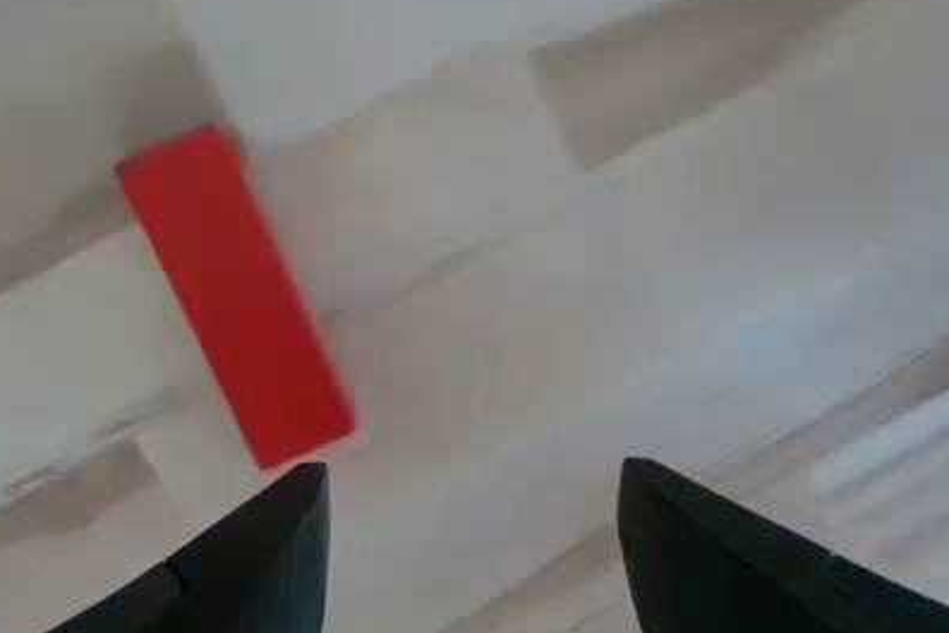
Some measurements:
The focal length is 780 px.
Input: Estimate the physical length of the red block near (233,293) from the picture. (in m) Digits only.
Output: 0.075
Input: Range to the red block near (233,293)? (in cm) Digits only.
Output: 17.3
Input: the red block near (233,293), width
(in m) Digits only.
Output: 0.025
